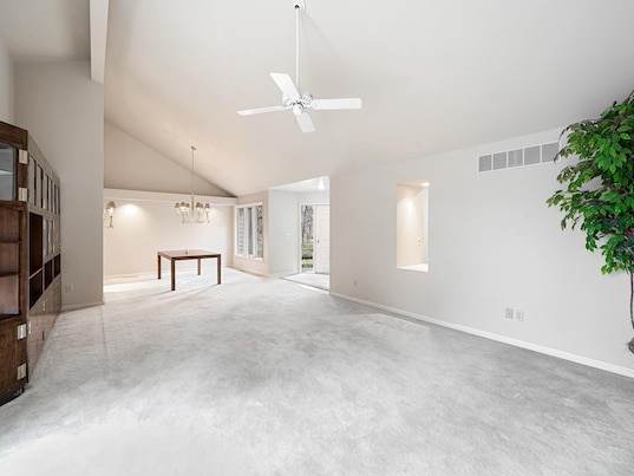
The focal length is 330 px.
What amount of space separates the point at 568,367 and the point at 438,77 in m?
3.02

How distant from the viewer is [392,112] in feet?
12.7

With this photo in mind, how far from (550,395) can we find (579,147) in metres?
1.96

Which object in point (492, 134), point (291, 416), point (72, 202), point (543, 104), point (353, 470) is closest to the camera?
point (353, 470)

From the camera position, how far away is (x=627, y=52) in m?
2.45

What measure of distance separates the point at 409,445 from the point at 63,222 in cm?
563

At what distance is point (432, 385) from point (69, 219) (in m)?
5.59

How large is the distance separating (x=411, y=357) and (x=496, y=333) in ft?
4.15

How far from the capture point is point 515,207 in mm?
3641

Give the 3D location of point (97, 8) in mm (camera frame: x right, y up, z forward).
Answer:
(-2225, 2319, 3223)

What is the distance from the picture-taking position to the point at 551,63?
2690 mm

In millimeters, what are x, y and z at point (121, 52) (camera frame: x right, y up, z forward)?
(-2898, 2739, 4719)

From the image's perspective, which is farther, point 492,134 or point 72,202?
point 72,202

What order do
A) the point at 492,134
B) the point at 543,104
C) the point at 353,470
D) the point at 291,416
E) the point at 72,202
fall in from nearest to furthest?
the point at 353,470
the point at 291,416
the point at 543,104
the point at 492,134
the point at 72,202

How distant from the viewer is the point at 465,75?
3.05 m

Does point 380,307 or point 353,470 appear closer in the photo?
point 353,470

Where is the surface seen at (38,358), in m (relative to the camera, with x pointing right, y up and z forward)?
(-2.71, -1.17, 3.13)

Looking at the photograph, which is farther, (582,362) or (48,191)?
(48,191)

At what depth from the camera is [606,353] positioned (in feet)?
10.2

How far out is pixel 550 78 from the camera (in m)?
2.83

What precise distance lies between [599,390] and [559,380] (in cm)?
26

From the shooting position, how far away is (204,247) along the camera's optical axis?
9605 millimetres

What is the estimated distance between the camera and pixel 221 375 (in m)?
2.89
